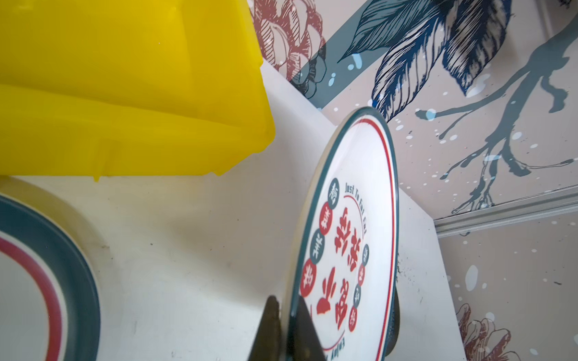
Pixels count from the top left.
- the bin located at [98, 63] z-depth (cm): 19.4
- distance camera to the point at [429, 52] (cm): 38.3
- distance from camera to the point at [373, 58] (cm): 39.9
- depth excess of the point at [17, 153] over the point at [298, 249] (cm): 4.3
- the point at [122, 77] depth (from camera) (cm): 20.5
